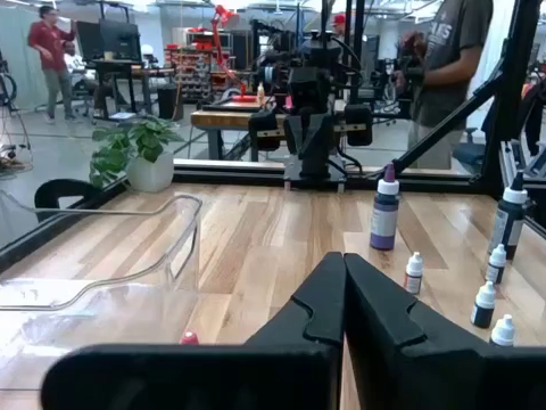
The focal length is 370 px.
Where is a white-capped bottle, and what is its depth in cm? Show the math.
Location: (482, 313)
Endpoints: (478, 327), (490, 282)
Apparent size = √((490 − 478)² + (327 − 282)²) = 47 px
True size ≈ 5.1 cm
Depth = focal length × true size / apparent size = 370 × 5.1 / 47 = 40.1 cm
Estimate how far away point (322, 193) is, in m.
0.75
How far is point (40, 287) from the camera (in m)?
0.40
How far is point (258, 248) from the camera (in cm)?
51.8
